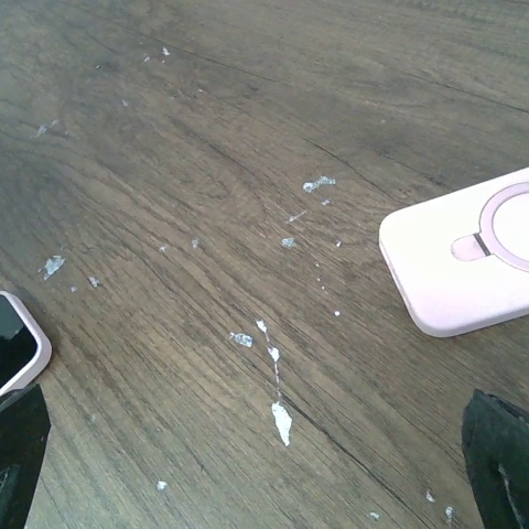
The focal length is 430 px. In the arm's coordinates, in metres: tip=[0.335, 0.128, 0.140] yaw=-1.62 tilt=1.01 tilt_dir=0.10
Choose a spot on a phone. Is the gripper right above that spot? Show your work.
Phone: pixel (510, 247)
Spot straight below the gripper: (323, 476)
Gap right in the image ~ 0.104 m
Gap up in the image ~ 0.101 m
Image right, in the arm's axes = (cos(yaw), sin(yaw)) = (cos(-1.62), sin(-1.62)) = (-0.049, -0.999)
Image up, in the arm's axes = (-sin(yaw), cos(yaw)) = (0.999, -0.049)
Move = gap right * image right + gap up * image up = 0.104 * (-0.049, -0.999) + 0.101 * (0.999, -0.049) = (0.096, -0.109) m
New position = tip + move = (0.335, 0.128) + (0.096, -0.109) = (0.431, 0.019) m
Distance to move = sqrt(0.096**2 + (-0.109)**2) = 0.145 m
Lined up (within 0.02 m)? 0.145 >= 0.02, so no
